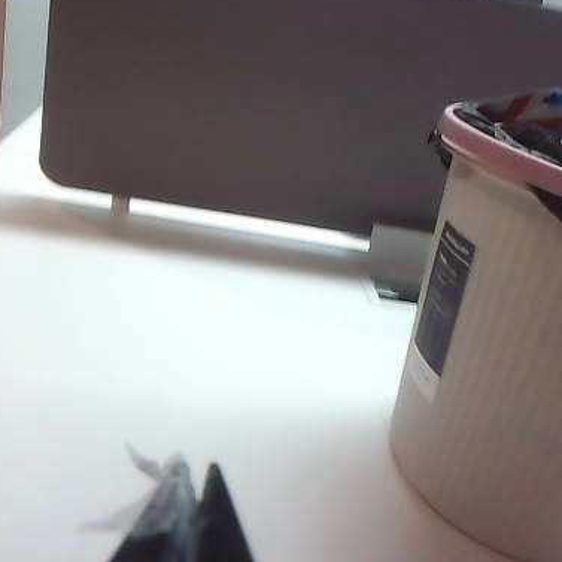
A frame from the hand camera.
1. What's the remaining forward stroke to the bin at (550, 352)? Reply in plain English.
Around 9.5 inches to go.
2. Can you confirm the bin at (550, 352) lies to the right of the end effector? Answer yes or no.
yes
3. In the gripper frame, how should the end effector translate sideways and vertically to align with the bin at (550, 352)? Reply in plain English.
Shift 6.7 inches to the right and 7.0 inches down.
